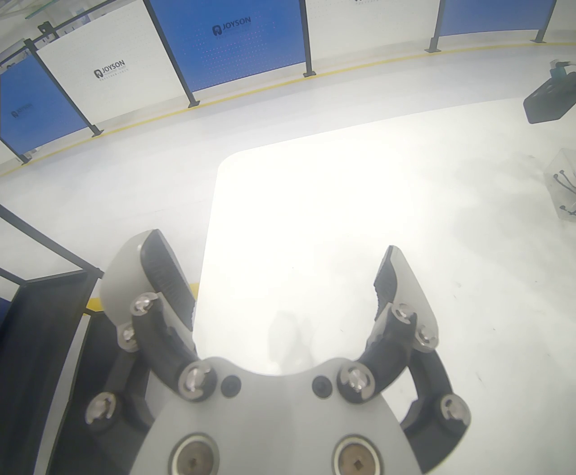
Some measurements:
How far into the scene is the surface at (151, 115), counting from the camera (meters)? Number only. 2.75
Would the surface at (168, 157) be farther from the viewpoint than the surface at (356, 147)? Yes.
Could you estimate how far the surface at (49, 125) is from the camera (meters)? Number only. 2.77
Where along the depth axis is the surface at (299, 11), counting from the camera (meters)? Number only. 2.14
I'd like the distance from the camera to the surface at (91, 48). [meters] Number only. 2.12
